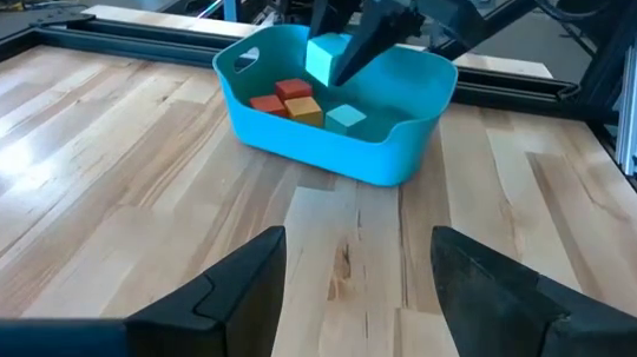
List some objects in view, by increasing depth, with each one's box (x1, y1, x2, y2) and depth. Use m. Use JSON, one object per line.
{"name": "orange wooden cube", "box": [284, 97, 323, 127], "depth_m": 0.371}
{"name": "orange wooden cube", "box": [250, 95, 288, 118], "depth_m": 0.379}
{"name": "blue plastic bin", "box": [214, 25, 458, 186], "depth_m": 0.397}
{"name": "orange wooden cube", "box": [275, 79, 313, 101], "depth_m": 0.404}

